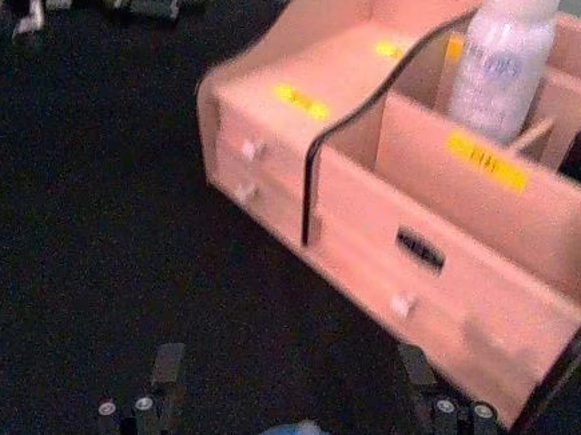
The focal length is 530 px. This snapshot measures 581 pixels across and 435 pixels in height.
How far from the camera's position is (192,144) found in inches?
18.02

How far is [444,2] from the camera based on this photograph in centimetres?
39.2

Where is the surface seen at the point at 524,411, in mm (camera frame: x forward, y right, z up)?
(263, 113, -94)

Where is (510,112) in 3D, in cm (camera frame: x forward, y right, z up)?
(29.5, 12.3, 5.9)

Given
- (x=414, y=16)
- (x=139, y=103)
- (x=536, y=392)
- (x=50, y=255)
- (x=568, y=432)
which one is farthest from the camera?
(x=139, y=103)

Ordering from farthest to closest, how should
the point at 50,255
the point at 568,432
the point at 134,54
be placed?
the point at 134,54 > the point at 50,255 > the point at 568,432

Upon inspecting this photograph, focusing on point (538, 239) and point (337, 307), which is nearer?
point (538, 239)

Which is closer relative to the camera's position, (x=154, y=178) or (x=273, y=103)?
(x=273, y=103)

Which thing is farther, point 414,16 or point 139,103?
point 139,103

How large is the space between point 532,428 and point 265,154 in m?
0.223

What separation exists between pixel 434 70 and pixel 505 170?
0.328 feet

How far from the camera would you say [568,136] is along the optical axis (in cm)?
31.5

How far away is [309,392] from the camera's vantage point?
0.297 metres

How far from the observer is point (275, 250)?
1.221 feet

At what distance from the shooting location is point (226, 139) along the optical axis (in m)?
0.388

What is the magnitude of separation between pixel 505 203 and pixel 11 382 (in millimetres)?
298

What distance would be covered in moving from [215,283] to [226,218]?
0.062 meters

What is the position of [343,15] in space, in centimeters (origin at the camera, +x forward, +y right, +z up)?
(42.6, 4.4, 16.6)

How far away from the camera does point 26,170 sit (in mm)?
430

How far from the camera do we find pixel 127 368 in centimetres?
30.5

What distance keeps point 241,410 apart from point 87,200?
0.211 metres

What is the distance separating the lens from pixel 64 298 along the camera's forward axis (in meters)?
0.339

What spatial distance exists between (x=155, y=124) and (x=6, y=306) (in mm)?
213
